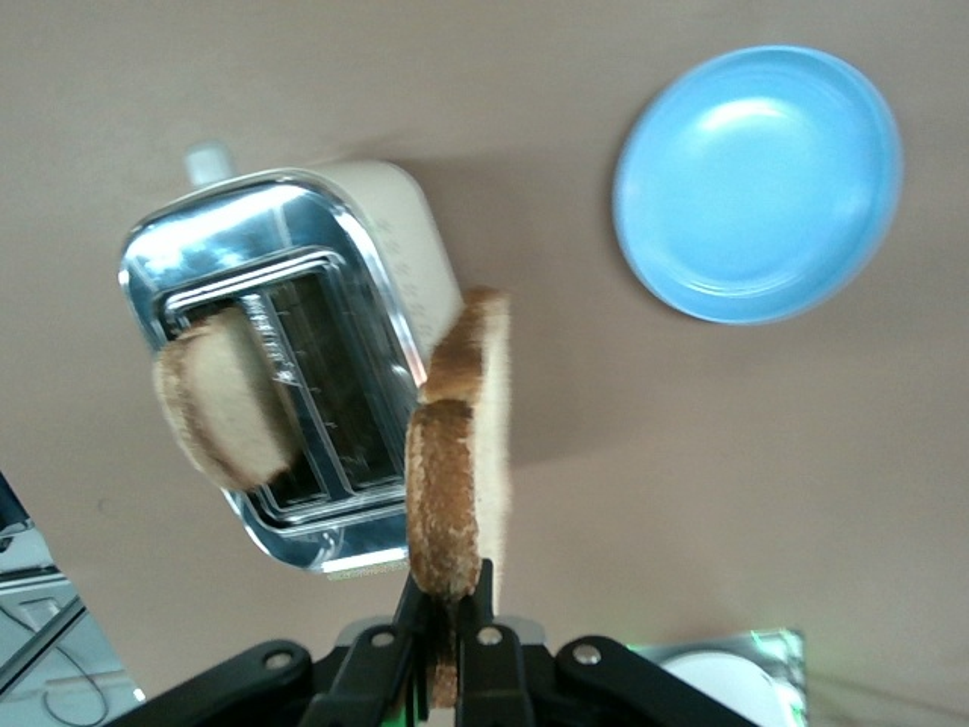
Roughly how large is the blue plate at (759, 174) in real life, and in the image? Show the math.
Actual size ≈ 20.3 cm
Edge pixels: (665, 91), (852, 277)
Size in pixels = √((852 − 665)² + (277 − 91)²) = 264 px
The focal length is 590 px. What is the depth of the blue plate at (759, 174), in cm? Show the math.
Depth = focal length × actual size / size in pixels = 590 × 20.3 / 264 = 45.4 cm
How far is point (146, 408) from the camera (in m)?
0.561
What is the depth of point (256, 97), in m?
0.453
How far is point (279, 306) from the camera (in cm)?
32.8
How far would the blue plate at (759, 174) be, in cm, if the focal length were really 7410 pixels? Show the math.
Depth = focal length × actual size / size in pixels = 7410 × 20.3 / 264 = 569.8 cm
